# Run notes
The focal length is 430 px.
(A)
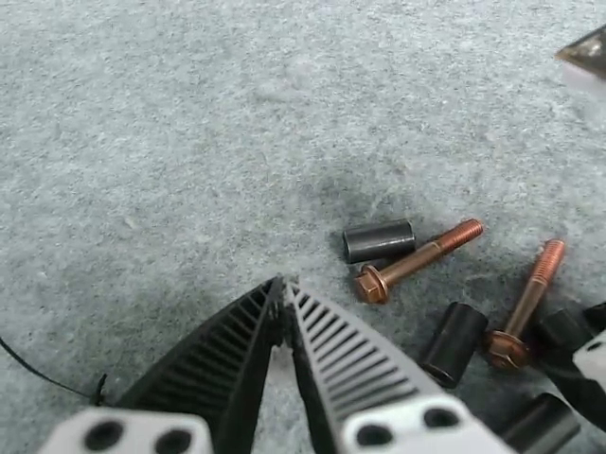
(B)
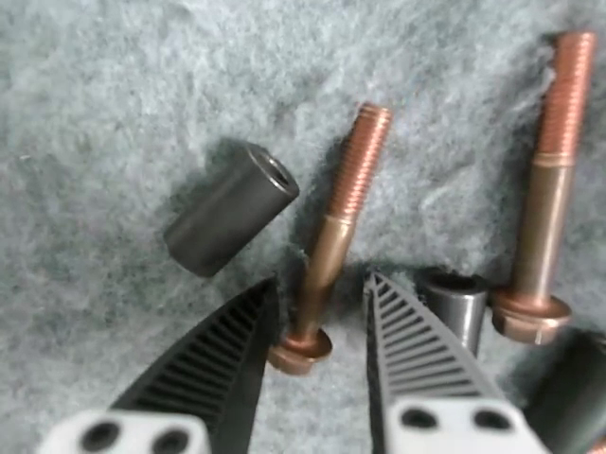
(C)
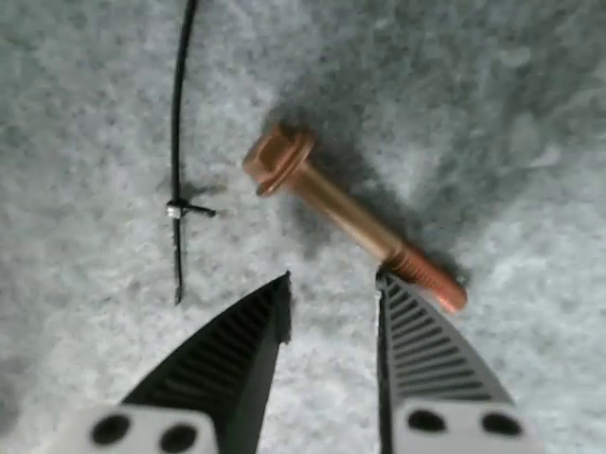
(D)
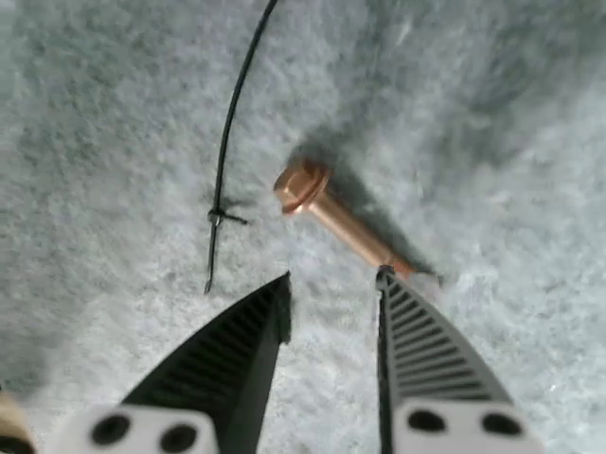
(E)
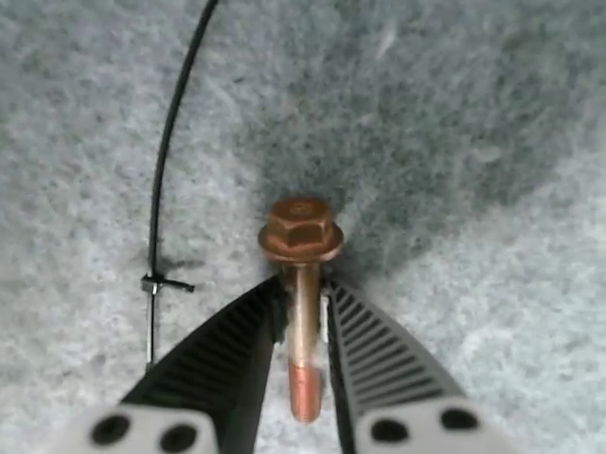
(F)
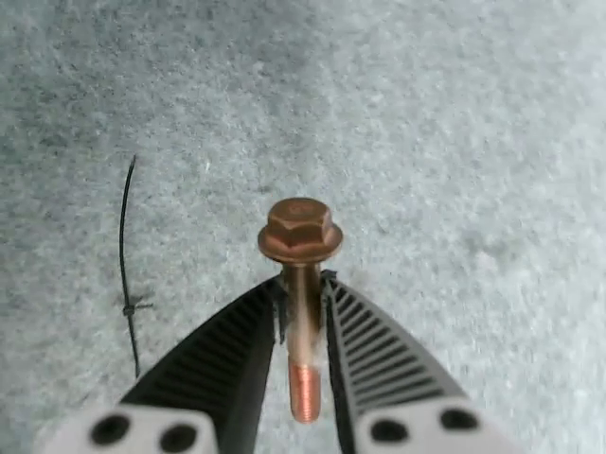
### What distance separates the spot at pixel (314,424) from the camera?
The camera is 23.9 cm from the spot at pixel (314,424).

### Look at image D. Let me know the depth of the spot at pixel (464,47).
The camera is 11.9 cm from the spot at pixel (464,47).

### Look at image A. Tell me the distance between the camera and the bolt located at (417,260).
The depth is 20.3 cm.

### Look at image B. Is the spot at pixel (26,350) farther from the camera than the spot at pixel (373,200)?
yes

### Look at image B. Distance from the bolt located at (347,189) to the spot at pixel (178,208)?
~4.7 cm

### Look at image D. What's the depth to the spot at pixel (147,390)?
Somewhere near 8.4 cm.

